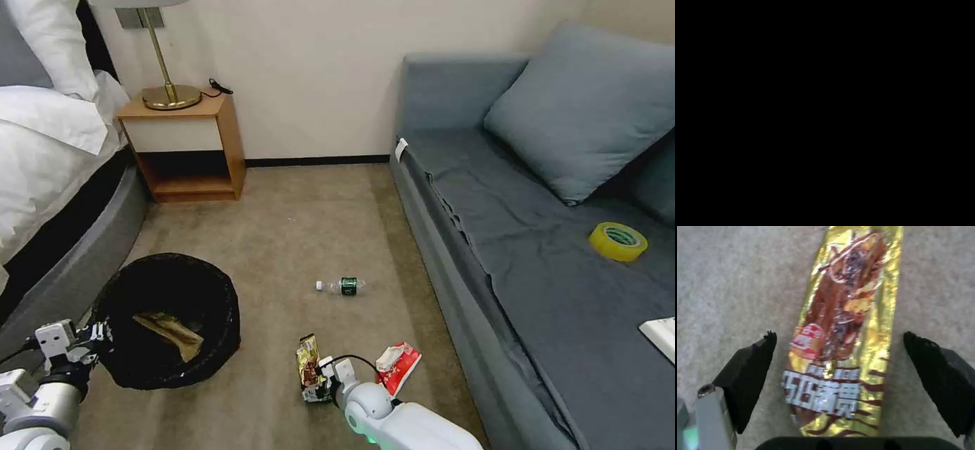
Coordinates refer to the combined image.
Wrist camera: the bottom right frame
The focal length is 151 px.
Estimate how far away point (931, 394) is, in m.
0.090
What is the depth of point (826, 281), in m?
0.125
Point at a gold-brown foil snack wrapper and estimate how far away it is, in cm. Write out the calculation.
Position in the image: (846, 329)
Opposite edges: (798, 323), (890, 336)
Size in pixels = sqrt((890 - 798)**2 + (336 - 323)**2) = 93 px
Actual size ~ 6.9 cm
Depth = focal length * actual size / size in pixels = 151 * 6.9 / 93 = 11.2 cm
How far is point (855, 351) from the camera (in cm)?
10.6
